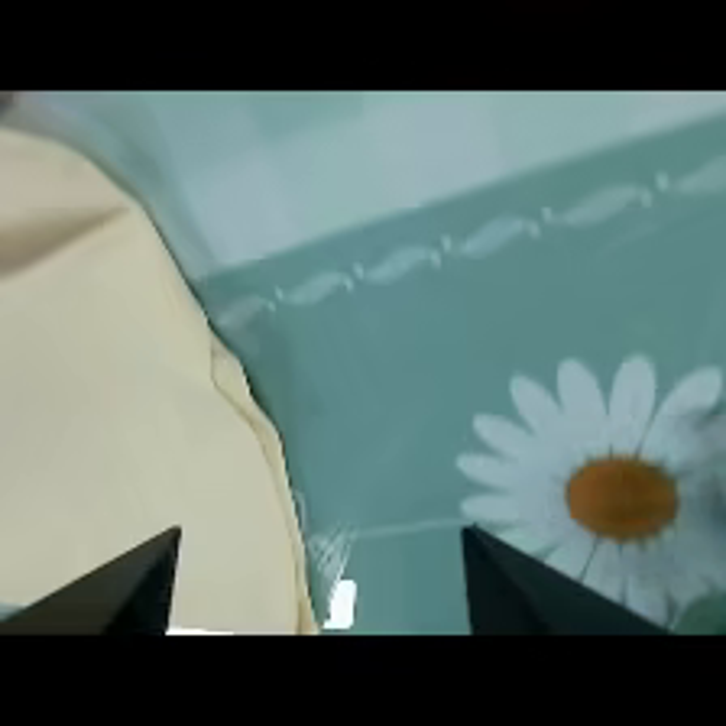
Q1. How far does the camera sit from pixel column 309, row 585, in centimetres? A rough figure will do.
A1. 37 cm.

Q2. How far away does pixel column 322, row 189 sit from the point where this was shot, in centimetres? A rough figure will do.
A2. 29 cm.

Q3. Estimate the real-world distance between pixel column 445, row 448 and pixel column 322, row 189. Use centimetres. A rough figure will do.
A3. 12 cm.

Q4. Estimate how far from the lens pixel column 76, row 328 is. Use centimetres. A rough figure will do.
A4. 34 cm.

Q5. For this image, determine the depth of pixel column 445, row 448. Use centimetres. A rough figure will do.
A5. 31 cm.

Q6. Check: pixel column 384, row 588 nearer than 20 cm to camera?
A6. No.

